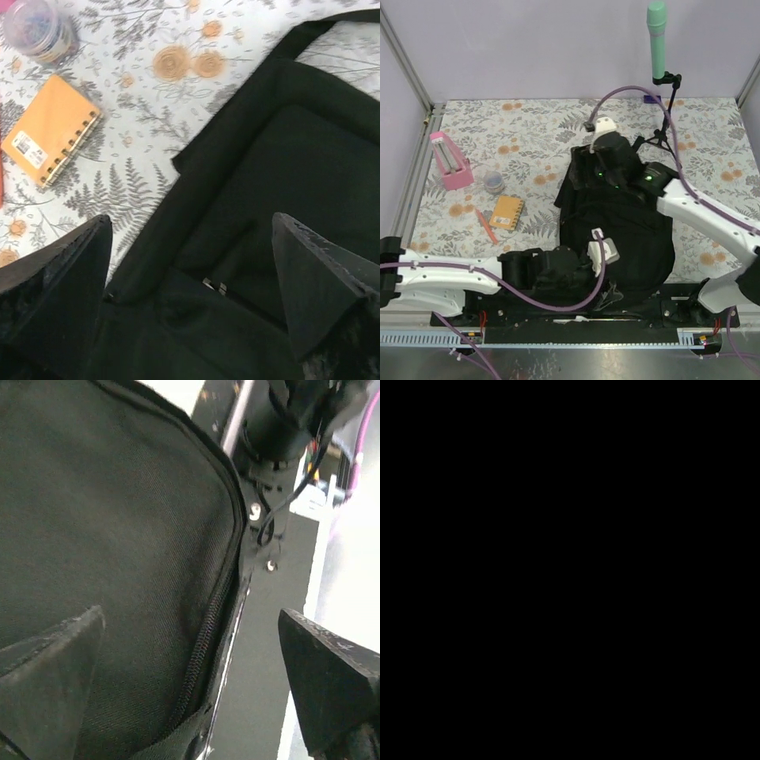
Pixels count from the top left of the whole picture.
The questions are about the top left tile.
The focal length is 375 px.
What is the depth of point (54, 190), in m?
0.411
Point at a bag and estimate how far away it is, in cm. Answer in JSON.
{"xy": [376, 190], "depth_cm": 24.1}
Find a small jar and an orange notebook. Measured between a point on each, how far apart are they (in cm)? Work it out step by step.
Small jar: pixel (36, 30), depth ≈ 37.4 cm
Orange notebook: pixel (52, 129), depth ≈ 40.8 cm
Gap in the image plane ≈ 9.6 cm
Depth gap = 40.8 − 37.4 = 3.4 cm
Total distance = √(gap in the image plane² + depth gap²) = √(9.6² + 3.4²) = 10.2 cm
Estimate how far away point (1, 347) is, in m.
0.066
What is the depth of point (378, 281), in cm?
7.9
